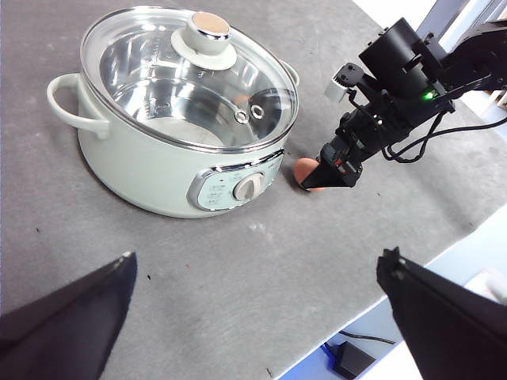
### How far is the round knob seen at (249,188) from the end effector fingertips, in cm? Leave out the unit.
25.8

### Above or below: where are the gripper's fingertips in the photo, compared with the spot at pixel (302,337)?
Above.

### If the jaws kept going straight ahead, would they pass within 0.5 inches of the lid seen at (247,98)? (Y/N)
N.

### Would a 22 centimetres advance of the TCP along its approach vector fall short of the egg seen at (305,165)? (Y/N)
Y.

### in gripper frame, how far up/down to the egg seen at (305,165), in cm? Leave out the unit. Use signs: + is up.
-7.9

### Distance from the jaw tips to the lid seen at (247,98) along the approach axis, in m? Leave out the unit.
0.386

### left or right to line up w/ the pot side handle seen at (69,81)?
left

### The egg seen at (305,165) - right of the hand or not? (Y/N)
Y.

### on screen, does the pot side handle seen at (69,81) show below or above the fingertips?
Above.

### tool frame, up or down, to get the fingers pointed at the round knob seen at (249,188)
down

